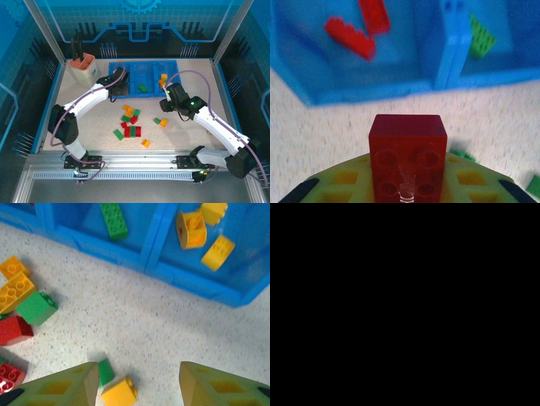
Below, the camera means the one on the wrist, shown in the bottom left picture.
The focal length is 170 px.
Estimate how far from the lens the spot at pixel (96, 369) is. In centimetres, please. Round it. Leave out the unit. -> 9
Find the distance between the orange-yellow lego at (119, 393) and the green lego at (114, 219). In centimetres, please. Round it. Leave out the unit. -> 27
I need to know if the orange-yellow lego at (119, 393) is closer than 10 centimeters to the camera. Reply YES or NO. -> NO
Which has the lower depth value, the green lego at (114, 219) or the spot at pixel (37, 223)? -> spot at pixel (37, 223)
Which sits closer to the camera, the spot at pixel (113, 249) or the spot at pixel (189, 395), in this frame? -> spot at pixel (189, 395)
